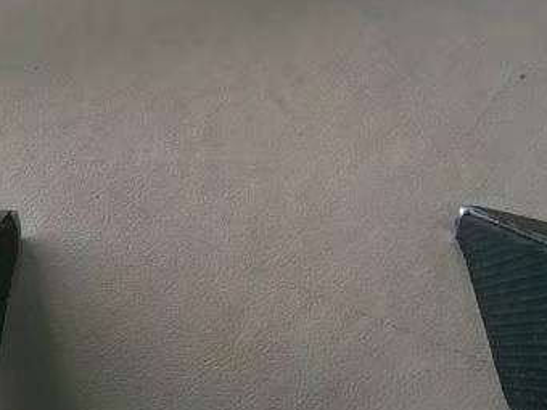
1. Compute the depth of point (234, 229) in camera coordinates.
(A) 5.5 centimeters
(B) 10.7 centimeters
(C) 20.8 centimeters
(B)
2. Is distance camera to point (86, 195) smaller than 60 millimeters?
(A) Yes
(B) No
(B)
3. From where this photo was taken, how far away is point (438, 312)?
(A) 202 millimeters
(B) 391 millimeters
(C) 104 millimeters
(C)
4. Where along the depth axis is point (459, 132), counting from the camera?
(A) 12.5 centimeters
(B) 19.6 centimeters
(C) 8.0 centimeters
(A)
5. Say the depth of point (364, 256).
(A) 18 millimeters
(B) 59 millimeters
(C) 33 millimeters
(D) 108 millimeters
(D)
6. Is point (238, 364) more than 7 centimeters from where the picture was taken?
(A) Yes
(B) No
(A)
